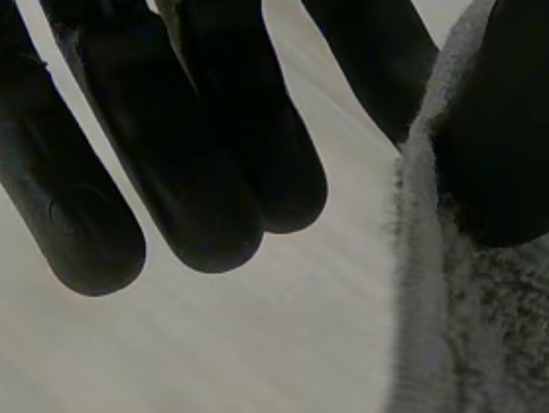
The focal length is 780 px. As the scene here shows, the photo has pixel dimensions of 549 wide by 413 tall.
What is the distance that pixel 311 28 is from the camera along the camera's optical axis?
0.620 m

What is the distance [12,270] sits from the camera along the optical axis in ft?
1.842

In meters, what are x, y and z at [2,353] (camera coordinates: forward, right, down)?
(0.550, -0.194, 0.105)

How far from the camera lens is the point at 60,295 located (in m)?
0.561

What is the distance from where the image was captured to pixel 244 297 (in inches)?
22.62

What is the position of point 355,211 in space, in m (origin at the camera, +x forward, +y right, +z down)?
(0.596, 0.062, 0.005)

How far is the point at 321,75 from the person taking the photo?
61.4cm

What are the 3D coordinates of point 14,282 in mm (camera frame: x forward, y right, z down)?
(560, -187, 55)

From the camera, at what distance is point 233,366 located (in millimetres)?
564

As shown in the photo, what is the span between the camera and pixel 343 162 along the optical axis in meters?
0.602

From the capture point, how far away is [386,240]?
59.4cm

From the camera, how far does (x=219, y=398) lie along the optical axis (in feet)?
1.833

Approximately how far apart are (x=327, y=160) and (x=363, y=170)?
2.9 cm
